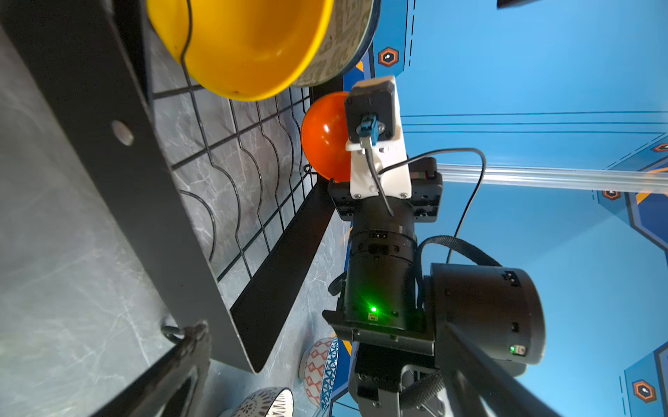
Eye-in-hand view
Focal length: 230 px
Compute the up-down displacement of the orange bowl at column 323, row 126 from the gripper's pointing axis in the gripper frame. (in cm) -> up by 3.7 centimeters
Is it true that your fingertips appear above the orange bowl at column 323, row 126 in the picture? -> no
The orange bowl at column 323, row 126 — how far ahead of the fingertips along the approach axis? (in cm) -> approx. 25.0 centimeters
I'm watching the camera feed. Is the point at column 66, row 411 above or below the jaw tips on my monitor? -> below
